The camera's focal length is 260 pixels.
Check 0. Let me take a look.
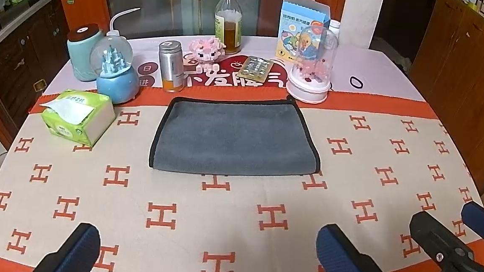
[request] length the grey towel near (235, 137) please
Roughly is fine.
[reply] around 30 centimeters
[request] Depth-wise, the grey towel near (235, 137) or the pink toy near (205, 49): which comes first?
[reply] the grey towel
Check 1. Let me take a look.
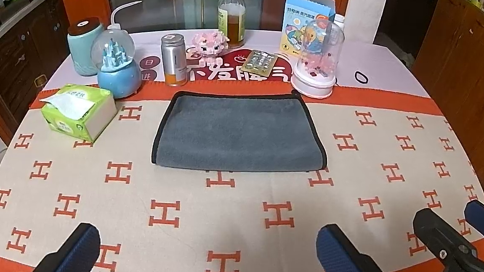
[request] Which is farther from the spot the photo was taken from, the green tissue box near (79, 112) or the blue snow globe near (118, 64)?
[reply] the blue snow globe
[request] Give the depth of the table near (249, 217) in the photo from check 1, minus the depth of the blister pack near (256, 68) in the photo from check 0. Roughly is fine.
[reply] -27 centimeters
